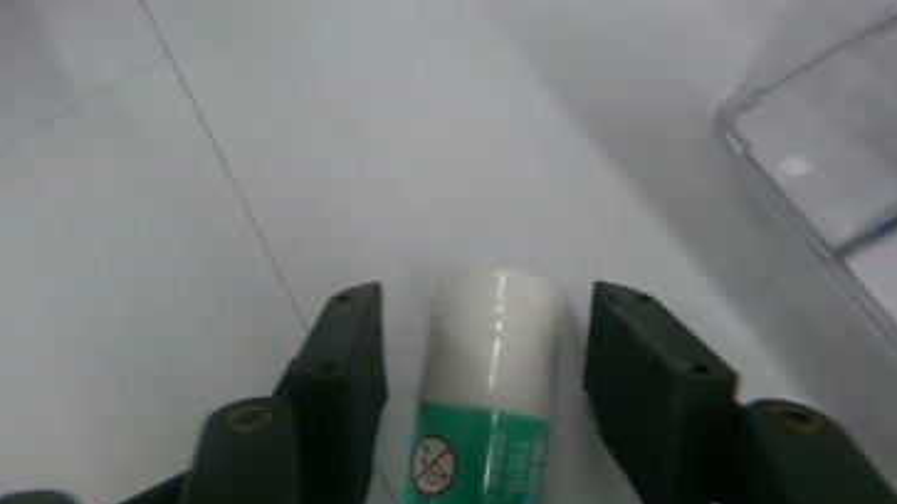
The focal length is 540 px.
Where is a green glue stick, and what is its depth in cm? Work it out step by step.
Pixel: (485, 408)
Endpoints: (416, 427), (546, 440)
Span in the image = √((546 − 416)² + (440 − 427)²) = 131 px
Actual span ≈ 2.3 cm
Distance from the camera = focal length × actual span / span in the image = 540 × 2.3 / 131 = 9.5 cm
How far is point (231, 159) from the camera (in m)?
0.139
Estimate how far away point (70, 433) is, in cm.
12.5
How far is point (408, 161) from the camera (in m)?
0.133
